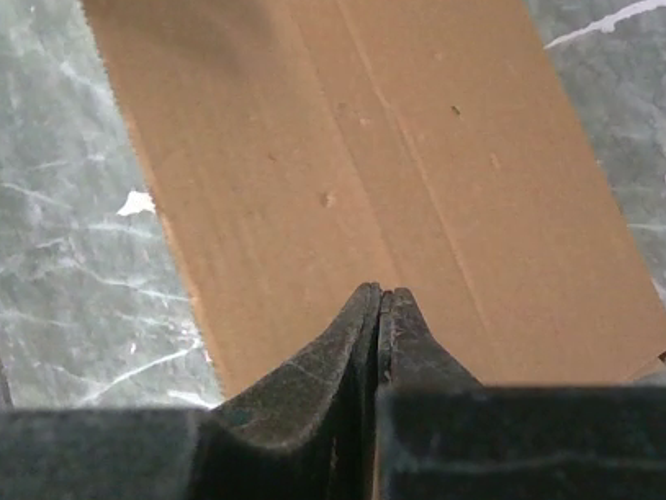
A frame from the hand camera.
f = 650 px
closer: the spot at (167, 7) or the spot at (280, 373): the spot at (280, 373)
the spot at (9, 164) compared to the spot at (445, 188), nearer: the spot at (445, 188)
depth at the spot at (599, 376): 7.1 inches
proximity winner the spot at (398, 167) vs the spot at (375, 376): the spot at (375, 376)
